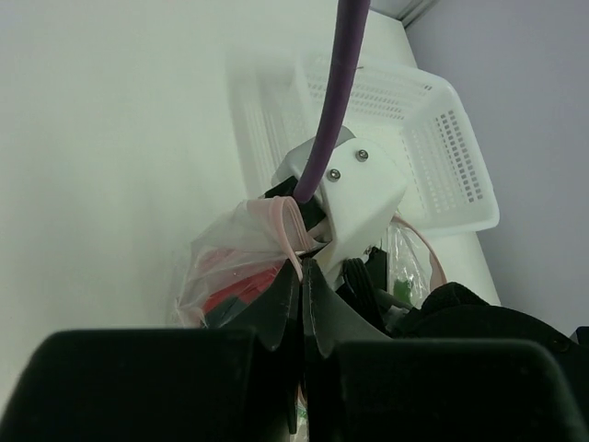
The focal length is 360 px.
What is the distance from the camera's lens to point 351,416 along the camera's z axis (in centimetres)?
3.2

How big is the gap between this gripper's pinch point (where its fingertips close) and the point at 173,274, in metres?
0.26

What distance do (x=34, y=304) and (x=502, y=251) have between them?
29.43 inches

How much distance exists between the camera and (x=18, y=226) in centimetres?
31.0

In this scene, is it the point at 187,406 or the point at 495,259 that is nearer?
the point at 187,406

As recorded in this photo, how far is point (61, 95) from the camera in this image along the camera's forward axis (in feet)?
1.19

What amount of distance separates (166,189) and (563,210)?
2.143ft

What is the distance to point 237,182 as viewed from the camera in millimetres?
445

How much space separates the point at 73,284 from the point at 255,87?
0.34 metres

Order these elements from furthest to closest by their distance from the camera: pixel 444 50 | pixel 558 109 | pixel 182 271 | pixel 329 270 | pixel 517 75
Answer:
pixel 444 50 > pixel 517 75 > pixel 558 109 > pixel 182 271 > pixel 329 270

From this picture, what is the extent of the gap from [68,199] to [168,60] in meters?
0.22

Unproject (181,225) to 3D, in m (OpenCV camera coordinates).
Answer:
(-0.128, 0.004, 0.390)

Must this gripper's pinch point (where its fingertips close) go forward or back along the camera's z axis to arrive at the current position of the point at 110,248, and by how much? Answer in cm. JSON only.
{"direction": "forward", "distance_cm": 19.6}

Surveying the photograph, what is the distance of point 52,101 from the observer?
35.8 centimetres

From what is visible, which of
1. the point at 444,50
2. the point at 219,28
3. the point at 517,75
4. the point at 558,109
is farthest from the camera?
the point at 444,50

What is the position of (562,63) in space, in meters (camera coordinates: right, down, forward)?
(0.449, -0.269, 0.606)

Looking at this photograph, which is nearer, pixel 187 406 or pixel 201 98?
pixel 187 406

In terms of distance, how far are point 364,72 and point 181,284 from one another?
39.1 centimetres

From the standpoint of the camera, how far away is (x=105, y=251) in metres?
0.34

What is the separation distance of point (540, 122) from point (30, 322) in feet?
2.58

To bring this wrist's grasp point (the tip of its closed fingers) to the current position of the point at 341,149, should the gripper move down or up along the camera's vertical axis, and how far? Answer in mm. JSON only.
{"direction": "up", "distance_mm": 50}

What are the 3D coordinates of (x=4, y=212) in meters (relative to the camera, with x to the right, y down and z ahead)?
(-0.256, -0.008, 0.308)

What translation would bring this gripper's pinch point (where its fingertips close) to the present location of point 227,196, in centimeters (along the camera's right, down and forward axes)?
(-8.7, -4.9, 28.2)

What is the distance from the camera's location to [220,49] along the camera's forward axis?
0.50 meters

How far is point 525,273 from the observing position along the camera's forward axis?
2.243 feet

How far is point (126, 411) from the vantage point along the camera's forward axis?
0.099 ft

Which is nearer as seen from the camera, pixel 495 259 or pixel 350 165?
pixel 350 165
